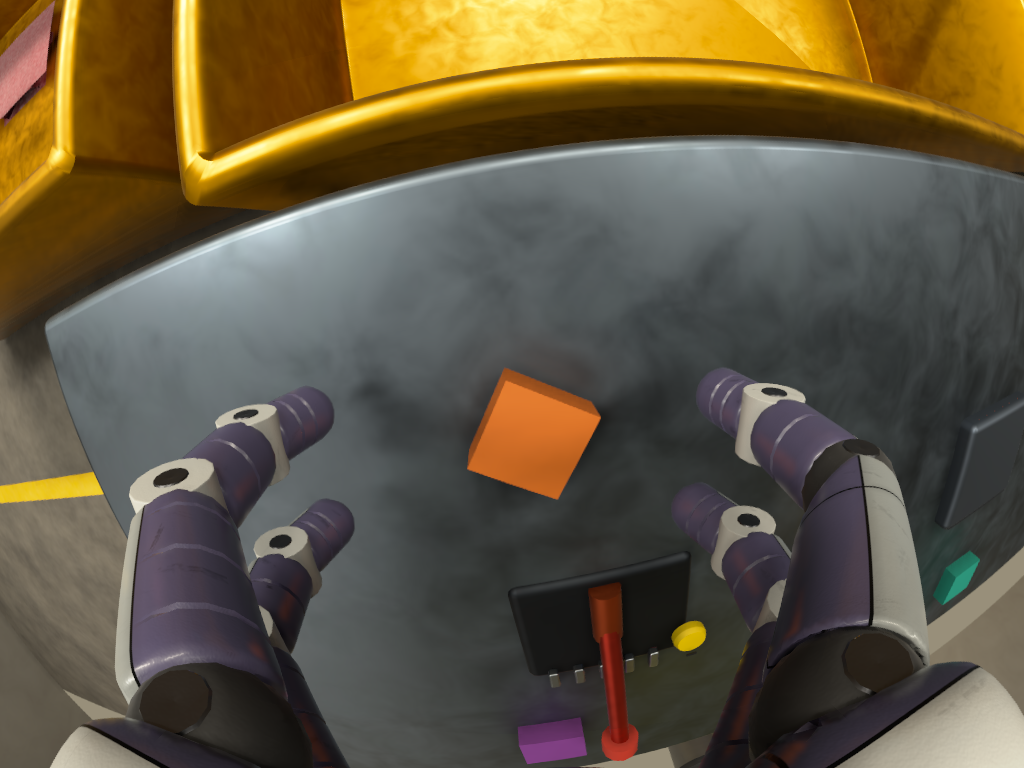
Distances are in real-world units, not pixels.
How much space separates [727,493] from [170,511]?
28.6 centimetres

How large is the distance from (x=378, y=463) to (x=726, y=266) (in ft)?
0.72

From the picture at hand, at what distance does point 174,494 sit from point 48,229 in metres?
0.81

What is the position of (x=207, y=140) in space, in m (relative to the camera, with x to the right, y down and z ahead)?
(-0.308, -0.246, 0.330)

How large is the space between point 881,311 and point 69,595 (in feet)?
10.77

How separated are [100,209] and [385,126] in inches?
23.64

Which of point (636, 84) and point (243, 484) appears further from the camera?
point (636, 84)

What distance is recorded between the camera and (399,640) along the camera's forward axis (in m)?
0.29

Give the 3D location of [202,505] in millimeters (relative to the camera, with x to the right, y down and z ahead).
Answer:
(-76, 30, 88)

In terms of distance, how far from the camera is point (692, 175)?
0.652 feet

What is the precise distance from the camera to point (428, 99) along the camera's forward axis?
1.080 feet

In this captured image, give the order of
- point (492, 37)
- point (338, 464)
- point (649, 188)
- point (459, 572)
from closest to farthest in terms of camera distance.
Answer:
point (649, 188), point (338, 464), point (459, 572), point (492, 37)

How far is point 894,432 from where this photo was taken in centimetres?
25.6

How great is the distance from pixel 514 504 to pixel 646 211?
0.577 feet

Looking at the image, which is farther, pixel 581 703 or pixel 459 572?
pixel 581 703

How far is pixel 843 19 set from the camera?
766 millimetres

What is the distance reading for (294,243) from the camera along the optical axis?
201 mm

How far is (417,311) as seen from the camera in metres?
0.22

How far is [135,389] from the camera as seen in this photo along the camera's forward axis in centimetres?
21.9

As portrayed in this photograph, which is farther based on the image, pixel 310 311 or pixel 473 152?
pixel 473 152

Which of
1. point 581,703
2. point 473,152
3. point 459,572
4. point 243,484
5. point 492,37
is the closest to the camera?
point 243,484

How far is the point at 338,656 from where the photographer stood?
29.5cm

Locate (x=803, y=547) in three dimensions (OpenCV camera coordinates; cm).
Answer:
(6.1, 3.4, 7.6)
